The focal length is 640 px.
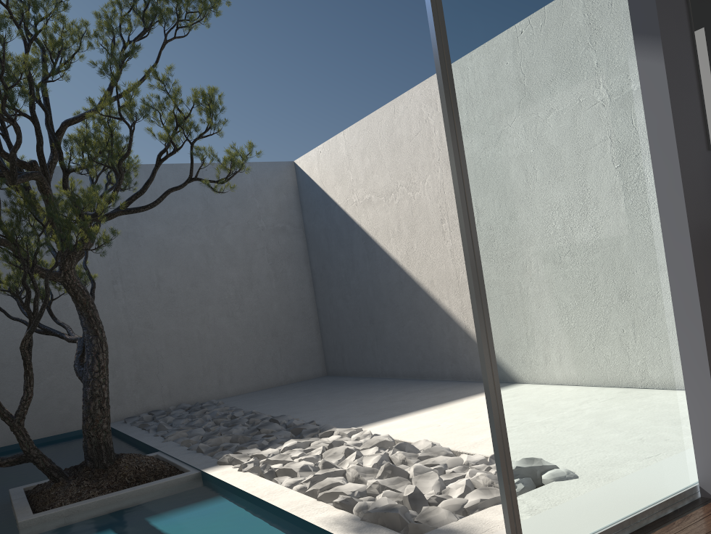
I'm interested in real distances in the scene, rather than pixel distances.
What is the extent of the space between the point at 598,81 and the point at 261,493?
7.79 ft

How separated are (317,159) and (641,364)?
5.97m

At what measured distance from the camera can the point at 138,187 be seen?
7206 mm

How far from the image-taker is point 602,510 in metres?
1.99

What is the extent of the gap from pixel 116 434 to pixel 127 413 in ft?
2.10

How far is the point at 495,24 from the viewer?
199 centimetres

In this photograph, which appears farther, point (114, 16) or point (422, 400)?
point (422, 400)

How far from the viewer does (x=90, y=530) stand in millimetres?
3116

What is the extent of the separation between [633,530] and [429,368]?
4.25m

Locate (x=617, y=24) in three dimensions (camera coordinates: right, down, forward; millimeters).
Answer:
(915, -845, 2302)

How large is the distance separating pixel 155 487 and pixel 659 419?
2823 mm

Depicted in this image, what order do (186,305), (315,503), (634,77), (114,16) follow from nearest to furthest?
(634,77) < (315,503) < (114,16) < (186,305)

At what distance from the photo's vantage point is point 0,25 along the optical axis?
2.72 metres

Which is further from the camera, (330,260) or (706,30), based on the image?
(330,260)

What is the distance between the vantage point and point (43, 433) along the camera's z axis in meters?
6.38

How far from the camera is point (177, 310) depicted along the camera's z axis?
7.24 metres

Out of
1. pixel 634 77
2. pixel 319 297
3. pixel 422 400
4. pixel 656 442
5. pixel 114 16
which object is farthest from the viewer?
pixel 319 297

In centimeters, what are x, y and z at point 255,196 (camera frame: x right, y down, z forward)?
(-122, -85, 792)

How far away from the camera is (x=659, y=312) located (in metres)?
2.25

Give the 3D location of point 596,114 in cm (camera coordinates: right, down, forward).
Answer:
(81, -51, 219)

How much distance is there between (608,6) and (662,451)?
5.08 feet

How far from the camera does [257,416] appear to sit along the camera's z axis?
5.41 m

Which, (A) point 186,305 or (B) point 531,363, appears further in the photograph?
(A) point 186,305
